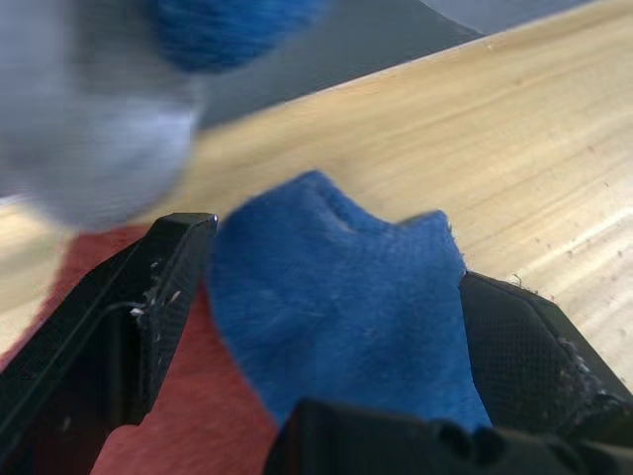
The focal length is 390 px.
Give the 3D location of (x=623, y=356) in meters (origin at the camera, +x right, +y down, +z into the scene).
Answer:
(0.136, 0.051, 0.167)

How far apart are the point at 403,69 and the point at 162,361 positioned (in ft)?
0.59

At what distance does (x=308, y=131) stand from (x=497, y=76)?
0.11m

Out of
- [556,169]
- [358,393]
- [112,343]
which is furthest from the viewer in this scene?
[556,169]

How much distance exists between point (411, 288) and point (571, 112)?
13.4cm

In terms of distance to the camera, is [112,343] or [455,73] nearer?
[112,343]

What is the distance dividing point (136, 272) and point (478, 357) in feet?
0.26

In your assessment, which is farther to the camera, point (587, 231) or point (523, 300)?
point (587, 231)

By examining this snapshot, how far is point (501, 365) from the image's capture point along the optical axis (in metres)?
0.08

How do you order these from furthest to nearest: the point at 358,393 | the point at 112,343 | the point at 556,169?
1. the point at 556,169
2. the point at 358,393
3. the point at 112,343

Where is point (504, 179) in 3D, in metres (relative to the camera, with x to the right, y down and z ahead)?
(0.091, -0.029, 0.184)

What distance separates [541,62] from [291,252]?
0.17 m

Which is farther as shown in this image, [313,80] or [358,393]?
[313,80]

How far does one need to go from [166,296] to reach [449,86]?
0.18 metres

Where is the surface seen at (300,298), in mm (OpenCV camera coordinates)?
(-5, 22, 142)

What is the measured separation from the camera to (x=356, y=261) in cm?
15.2

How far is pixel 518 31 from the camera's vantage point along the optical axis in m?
0.21

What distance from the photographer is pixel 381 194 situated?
0.578 feet

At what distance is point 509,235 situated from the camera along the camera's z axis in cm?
17.7

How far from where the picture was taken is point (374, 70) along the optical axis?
194 millimetres

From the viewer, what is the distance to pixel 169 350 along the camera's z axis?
7.4 centimetres

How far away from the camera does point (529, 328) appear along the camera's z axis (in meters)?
0.08

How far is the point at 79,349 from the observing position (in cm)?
5.6
